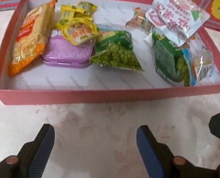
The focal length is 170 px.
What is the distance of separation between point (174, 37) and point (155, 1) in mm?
56

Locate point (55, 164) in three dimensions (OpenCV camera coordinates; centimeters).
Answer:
(-4.6, 6.6, 12.7)

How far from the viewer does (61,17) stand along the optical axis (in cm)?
18.8

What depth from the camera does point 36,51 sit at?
0.15 meters

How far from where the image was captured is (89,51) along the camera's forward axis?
6.79 inches

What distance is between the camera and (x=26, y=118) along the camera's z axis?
141 mm

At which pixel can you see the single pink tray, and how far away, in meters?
(101, 95), 0.146 meters

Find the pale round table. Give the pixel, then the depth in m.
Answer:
[74, 170], 0.128 m

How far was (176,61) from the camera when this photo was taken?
163 mm

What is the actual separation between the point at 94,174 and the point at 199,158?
11.6 centimetres

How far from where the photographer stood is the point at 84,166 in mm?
131

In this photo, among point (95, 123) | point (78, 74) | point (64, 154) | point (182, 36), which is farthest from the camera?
point (182, 36)

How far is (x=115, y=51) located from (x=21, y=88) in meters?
0.10

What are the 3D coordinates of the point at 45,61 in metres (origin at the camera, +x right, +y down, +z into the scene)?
(-0.068, -0.029, 0.164)

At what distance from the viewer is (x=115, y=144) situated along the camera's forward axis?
0.15m

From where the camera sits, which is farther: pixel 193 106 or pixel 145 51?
pixel 145 51

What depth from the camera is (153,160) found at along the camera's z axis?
8.5 centimetres

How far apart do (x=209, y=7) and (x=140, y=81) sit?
0.24 m
